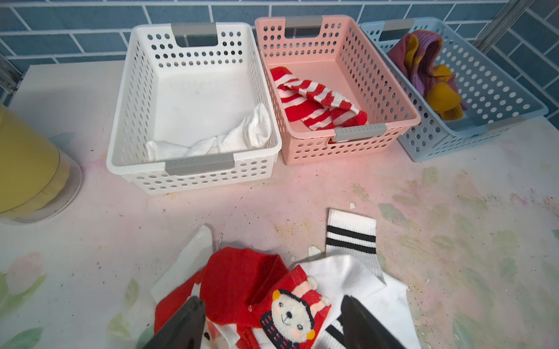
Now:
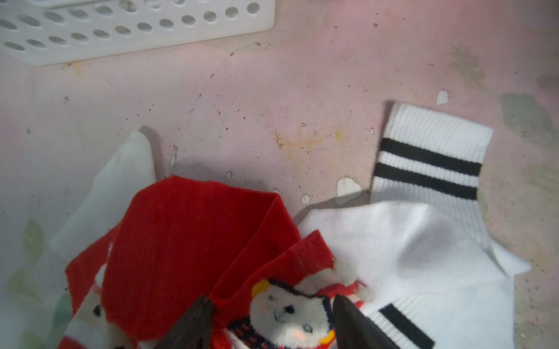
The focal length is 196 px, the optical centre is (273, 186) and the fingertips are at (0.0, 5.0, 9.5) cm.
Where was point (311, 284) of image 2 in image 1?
[300, 291]
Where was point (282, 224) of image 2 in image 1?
[282, 269]
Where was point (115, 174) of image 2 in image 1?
[193, 248]
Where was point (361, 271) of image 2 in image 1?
[326, 294]
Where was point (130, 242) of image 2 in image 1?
[211, 279]
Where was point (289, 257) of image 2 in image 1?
[288, 277]
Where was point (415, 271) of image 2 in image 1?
[350, 289]
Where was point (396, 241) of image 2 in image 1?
[339, 276]
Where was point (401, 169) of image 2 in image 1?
[338, 240]
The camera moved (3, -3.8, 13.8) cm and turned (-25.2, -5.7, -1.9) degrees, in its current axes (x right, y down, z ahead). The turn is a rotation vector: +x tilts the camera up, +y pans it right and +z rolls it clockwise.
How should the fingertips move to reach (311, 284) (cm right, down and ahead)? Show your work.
In image 1: (300, 291)
Lens distortion: small, but non-square pixels can throw off triangulation
Estimated depth ≈ 9.7 cm
Right of the camera ≈ 1.9 cm
Down from the camera ≈ 4.5 cm
From the fingertips = (right, down, depth) - fingertips = (1.9, 4.5, 9.7) - (0.0, 5.0, 9.5) = (1.9, -0.5, 0.2) cm
Between the fingers? yes
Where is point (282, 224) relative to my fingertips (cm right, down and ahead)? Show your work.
In image 1: (282, 269)
Lens distortion: small, but non-square pixels can throw off triangulation
Estimated depth ≈ 11.8 cm
Right of the camera ≈ 0.5 cm
Down from the camera ≈ 2.1 cm
From the fingertips = (right, down, depth) - fingertips = (0.5, 2.1, 11.8) - (0.0, 5.0, 9.5) = (0.5, -2.9, 2.3) cm
Between the fingers? no
